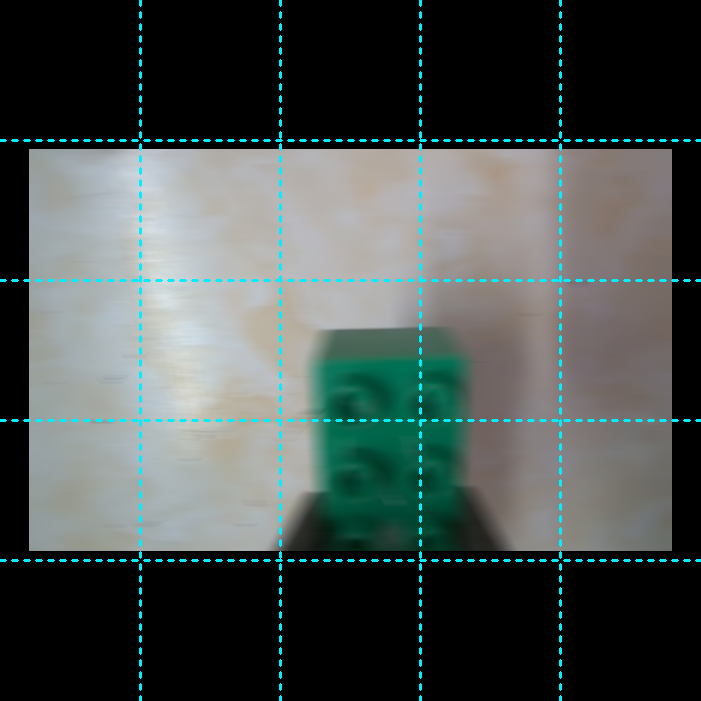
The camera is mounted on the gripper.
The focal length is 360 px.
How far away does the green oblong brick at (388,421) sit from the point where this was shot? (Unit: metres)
0.083 m.
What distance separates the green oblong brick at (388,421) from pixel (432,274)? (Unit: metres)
0.089 m.
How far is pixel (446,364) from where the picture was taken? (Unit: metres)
0.079 m.
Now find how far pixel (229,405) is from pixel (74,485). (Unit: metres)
0.075 m.
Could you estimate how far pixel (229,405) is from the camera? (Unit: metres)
0.170 m.
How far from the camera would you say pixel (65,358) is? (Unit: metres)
0.163 m.
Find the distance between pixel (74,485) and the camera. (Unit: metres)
0.180 m.
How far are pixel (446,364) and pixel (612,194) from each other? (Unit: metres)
0.136 m.
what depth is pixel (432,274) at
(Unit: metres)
0.154 m.
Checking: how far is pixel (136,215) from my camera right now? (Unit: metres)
0.147 m.
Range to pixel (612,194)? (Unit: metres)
0.144 m.
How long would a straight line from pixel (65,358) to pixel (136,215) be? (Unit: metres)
0.063 m.
